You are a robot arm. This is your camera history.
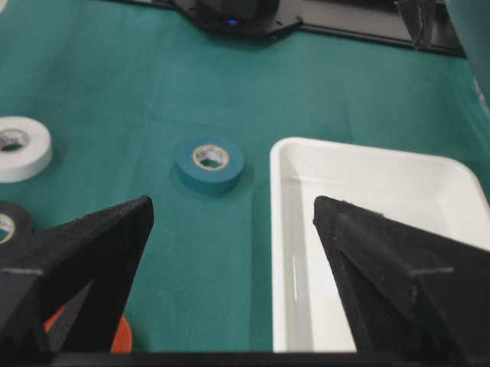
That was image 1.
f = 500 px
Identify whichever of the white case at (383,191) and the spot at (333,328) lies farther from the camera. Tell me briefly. The white case at (383,191) is the farther one.
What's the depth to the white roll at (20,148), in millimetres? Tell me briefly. Somewhere near 498 mm.
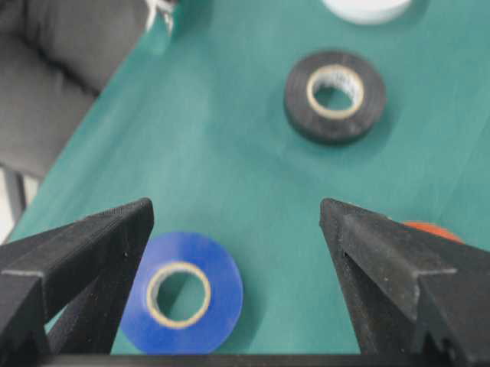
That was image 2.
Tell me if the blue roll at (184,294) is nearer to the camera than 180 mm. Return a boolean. false
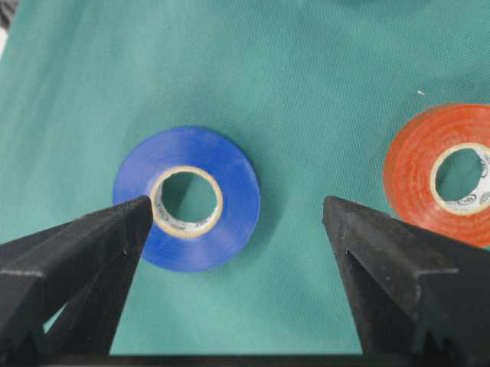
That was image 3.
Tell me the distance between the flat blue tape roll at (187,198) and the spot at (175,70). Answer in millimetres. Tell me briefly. roughly 66 mm
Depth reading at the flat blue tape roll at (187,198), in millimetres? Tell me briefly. Its depth is about 261 mm.
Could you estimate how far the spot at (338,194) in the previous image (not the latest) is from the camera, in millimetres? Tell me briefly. 320 mm, roughly.
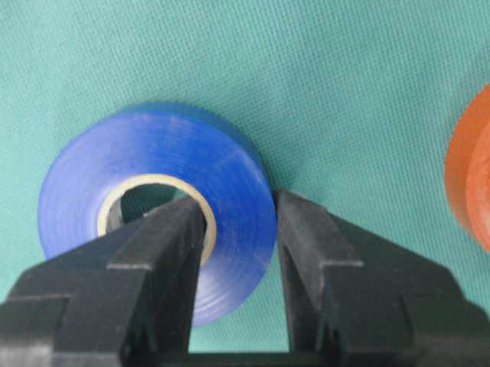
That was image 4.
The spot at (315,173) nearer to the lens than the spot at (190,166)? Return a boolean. false
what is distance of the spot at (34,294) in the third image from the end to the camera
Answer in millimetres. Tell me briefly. 85 mm.
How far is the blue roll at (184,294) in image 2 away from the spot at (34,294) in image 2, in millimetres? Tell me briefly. ~218 mm
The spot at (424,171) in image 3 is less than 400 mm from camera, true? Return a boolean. true
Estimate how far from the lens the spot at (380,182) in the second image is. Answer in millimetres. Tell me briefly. About 323 mm from the camera.
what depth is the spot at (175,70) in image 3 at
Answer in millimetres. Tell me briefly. Looks like 247 mm.
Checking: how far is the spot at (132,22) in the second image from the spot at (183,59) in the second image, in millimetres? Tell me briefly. I get 316 mm.
